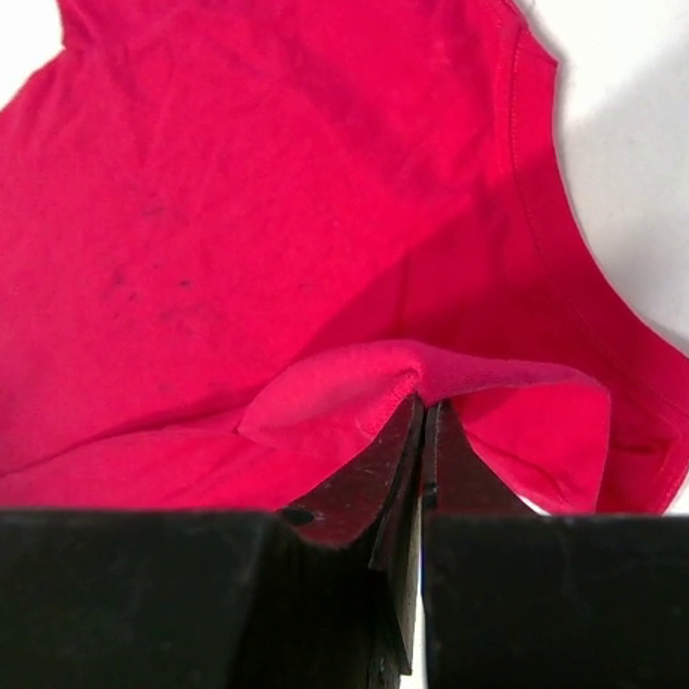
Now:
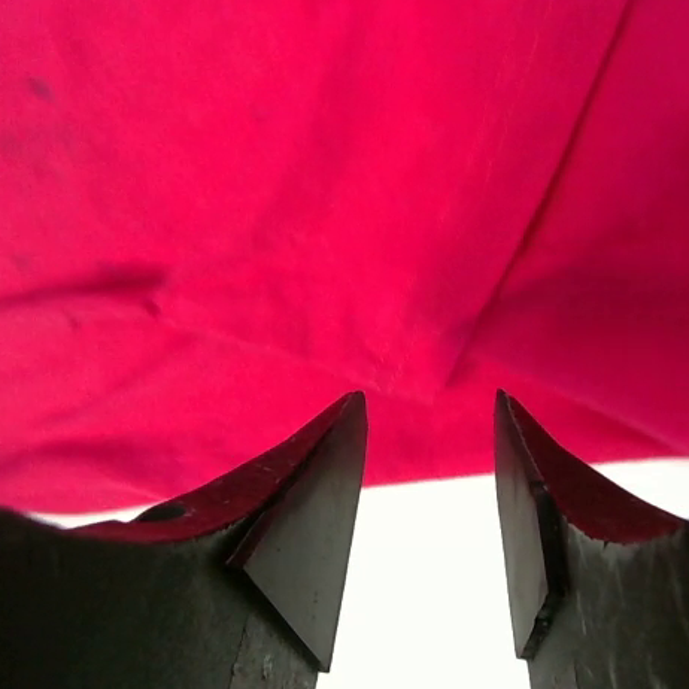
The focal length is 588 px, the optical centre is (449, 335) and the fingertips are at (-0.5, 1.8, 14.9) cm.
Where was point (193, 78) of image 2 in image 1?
[268, 269]
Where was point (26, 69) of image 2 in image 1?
[180, 275]
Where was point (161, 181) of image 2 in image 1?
[249, 327]
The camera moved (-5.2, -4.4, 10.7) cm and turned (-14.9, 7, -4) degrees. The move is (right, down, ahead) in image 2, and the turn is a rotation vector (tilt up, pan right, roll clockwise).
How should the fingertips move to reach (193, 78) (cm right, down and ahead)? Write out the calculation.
In image 1: (268, 269)
Lens distortion: small, but the parallax is too slight for a reliable depth
Depth ≈ 17.9 cm
Right of the camera = (x - centre x) * depth / focal length = (193 - 449) * 17.9 / 588 = -7.8 cm
Down from the camera = (y - centre y) * depth / focal length = (78 - 335) * 17.9 / 588 = -7.8 cm
Offset = (right, down, depth) - fingertips = (-7.8, -7.8, 17.9) - (-0.5, 1.8, 14.9) = (-7.3, -9.6, 3.0) cm
Between the fingers? no
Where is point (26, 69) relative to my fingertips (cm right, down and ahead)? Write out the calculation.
In image 1: (180, 275)
Lens distortion: small
With the camera's turn undone = (180, 275) rotated by (14.9, -7, 4) degrees = (75, 77)
Parallax in x = 75 - 26 = 49 px
Pixels from centre = 75 - 449 = -374 px
Depth = (focal length * move right - pixels from centre * move ahead) / parallax = (588 * (-5.2) - (-374) * 10.7) / 49 = (-3057.6 - (-4001.8)) / 49 = 944.2 / 49 = 19.3 cm
Right of the camera ≈ -14.1 cm
Down from the camera ≈ -8.8 cm
Offset = (right, down, depth) - fingertips = (-14.1, -8.8, 19.3) - (-0.5, 1.8, 14.9) = (-13.6, -10.6, 4.4) cm
Between the fingers? no
